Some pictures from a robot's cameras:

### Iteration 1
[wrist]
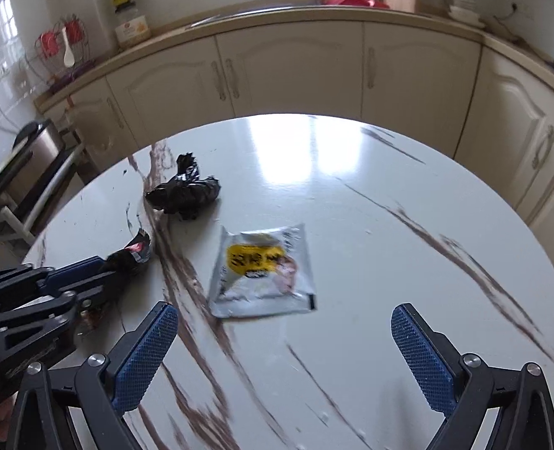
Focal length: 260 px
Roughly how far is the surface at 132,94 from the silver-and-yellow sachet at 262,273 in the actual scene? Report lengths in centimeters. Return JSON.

{"estimate_cm": 90.7}

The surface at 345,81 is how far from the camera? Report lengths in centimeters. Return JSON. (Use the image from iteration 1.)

{"estimate_cm": 69.8}

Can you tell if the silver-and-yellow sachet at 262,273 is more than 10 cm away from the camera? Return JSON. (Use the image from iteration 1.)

{"estimate": true}


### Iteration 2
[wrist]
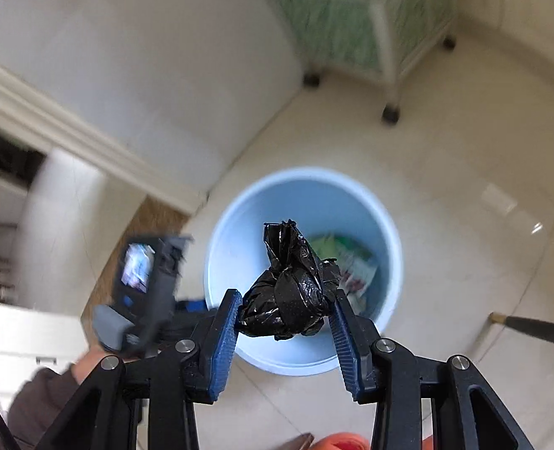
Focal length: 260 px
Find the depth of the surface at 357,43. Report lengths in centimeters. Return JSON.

{"estimate_cm": 44.7}

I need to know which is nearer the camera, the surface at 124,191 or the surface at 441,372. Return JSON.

{"estimate": "surface at 441,372"}

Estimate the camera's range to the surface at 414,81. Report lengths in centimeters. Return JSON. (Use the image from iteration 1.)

{"estimate_cm": 65.9}

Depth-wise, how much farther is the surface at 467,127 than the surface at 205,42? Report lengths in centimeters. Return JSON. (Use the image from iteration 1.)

{"estimate_cm": 13.0}

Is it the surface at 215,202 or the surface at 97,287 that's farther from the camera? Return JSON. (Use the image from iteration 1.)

{"estimate": "surface at 215,202"}

